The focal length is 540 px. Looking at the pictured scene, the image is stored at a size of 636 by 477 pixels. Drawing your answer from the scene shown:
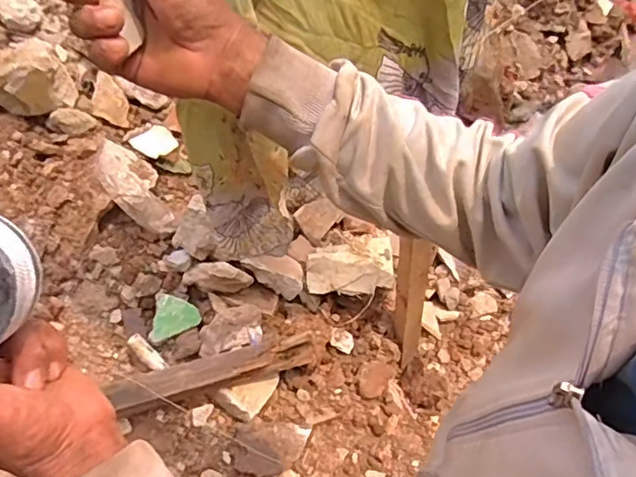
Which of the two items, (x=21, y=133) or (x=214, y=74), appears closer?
(x=214, y=74)

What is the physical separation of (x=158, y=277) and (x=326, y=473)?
52.7cm

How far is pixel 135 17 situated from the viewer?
391 mm

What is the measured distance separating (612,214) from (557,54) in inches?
69.46

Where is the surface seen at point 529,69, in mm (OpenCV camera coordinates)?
(687, -550, 1712)

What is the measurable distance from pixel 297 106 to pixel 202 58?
0.07 metres

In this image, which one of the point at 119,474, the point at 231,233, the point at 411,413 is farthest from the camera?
the point at 411,413

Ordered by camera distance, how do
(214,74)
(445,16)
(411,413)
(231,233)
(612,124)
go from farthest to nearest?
(411,413), (231,233), (445,16), (214,74), (612,124)

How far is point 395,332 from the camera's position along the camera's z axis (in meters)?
1.24

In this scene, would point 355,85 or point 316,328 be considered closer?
point 355,85

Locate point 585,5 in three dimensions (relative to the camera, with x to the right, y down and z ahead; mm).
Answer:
(941, -818, 1839)

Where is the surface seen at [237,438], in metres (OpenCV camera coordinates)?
(-0.156, 0.388, 1.060)

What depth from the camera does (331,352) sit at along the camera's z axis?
1201mm

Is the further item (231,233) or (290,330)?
(290,330)

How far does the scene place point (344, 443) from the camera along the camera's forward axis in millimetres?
1148

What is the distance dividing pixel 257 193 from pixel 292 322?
0.43 metres

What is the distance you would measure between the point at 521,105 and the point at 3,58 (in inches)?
52.41

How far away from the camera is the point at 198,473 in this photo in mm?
1028

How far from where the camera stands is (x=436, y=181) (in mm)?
406

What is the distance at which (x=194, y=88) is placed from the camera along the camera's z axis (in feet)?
1.29

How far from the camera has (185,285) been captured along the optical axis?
44.90 inches

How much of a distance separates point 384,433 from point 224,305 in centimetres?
44.8

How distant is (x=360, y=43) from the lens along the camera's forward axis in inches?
26.88
